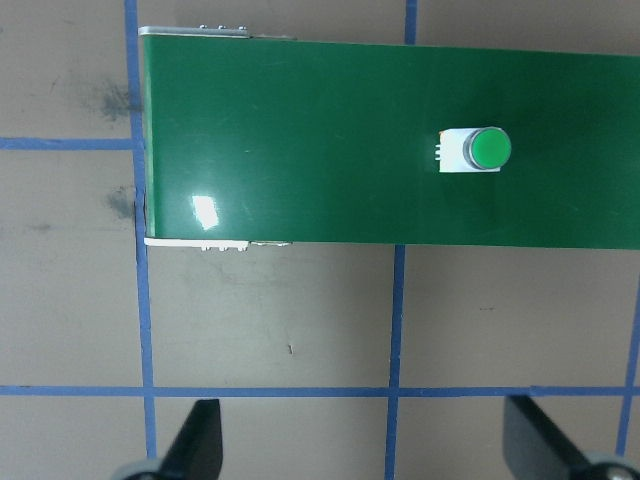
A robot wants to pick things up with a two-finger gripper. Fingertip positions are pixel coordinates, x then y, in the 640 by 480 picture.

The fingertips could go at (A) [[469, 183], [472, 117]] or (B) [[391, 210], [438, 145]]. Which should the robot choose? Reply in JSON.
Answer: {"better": "A", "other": "misses"}

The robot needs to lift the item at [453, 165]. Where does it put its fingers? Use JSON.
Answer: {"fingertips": [[468, 115], [472, 185]]}

